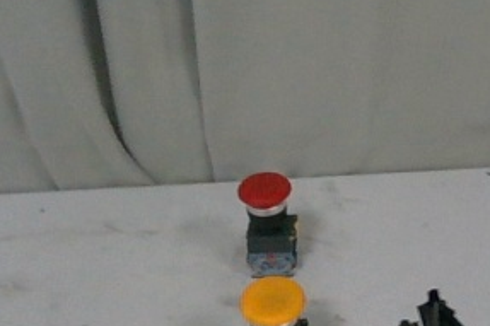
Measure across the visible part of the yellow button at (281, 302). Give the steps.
Real size ≈ 3.6 cm
Opposite edges: (241, 302), (304, 302)
Size in pixels = 304 - 241 = 63 px
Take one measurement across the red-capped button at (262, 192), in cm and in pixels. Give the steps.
Real size ≈ 3.6 cm
Opposite edges: (238, 192), (289, 192)
Size in pixels = 289 - 238 = 51 px
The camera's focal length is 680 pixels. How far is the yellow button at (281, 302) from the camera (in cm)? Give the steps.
Depth = focal length * real size / size in pixels = 680 * 3.6 / 63 = 38.9 cm
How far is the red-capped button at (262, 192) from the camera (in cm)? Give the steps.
Depth = focal length * real size / size in pixels = 680 * 3.6 / 51 = 48.0 cm
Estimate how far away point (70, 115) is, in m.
0.547
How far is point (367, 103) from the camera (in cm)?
56.0
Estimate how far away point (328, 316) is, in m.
0.481
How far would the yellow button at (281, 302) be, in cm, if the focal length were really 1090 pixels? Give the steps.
Depth = focal length * real size / size in pixels = 1090 * 3.6 / 63 = 62.3 cm
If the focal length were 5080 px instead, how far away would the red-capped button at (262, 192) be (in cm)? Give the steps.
Depth = focal length * real size / size in pixels = 5080 * 3.6 / 51 = 358.6 cm
